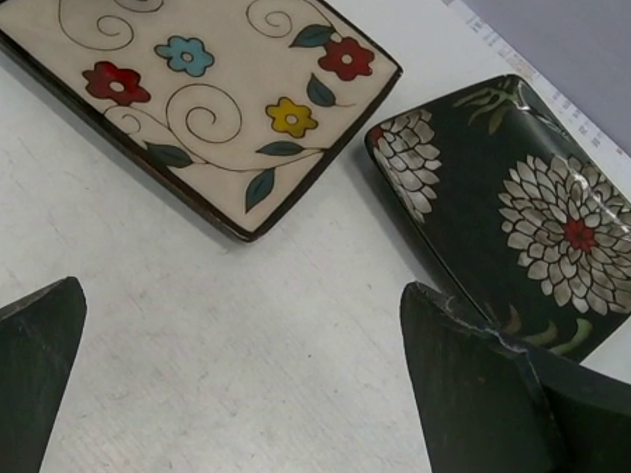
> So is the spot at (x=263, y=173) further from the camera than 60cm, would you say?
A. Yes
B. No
B
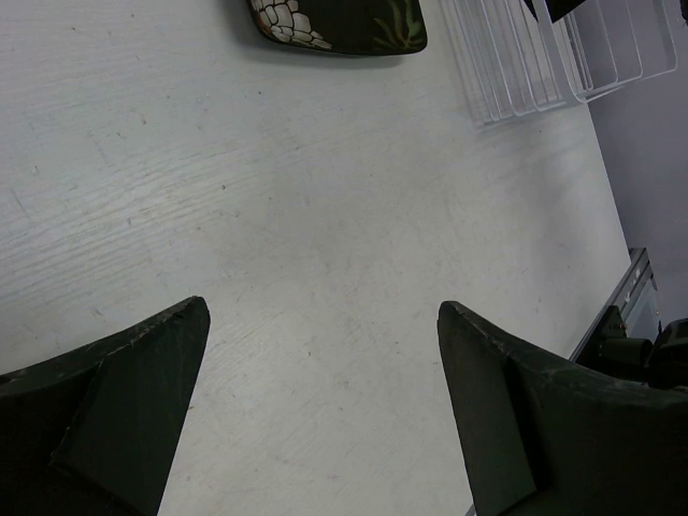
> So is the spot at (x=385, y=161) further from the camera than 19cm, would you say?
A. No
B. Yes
B
